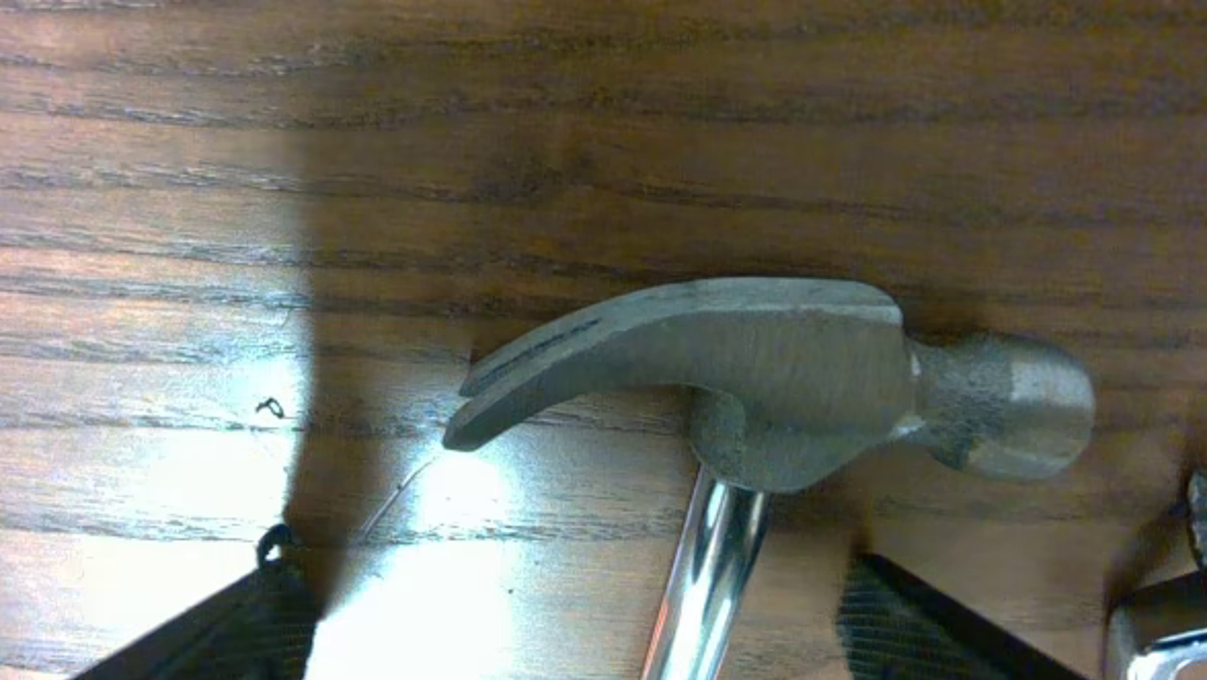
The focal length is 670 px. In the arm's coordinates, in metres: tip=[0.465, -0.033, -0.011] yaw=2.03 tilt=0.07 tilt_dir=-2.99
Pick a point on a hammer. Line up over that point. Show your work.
Hammer: at (815, 383)
Where the gripper would land: (569, 600)
Offset right in the image ~ 0.026 m
Offset up in the image ~ 0.039 m
Image right, in the arm's axes = (cos(yaw), sin(yaw)) = (cos(2.03), sin(2.03)) = (-0.443, 0.896)
Image up, in the arm's axes = (-sin(yaw), cos(yaw)) = (-0.896, -0.443)
Move = offset right * image right + offset up * image up = 0.026 * (-0.443, 0.896) + 0.039 * (-0.896, -0.443) = (-0.046, 0.006) m
Target = tip + move = (0.465, -0.033) + (-0.046, 0.006) = (0.419, -0.027) m
Distance to move = sqrt((-0.046)**2 + 0.006**2) = 0.046 m
Lined up before the move (within 0.02 m)? 0.046 >= 0.02, so no
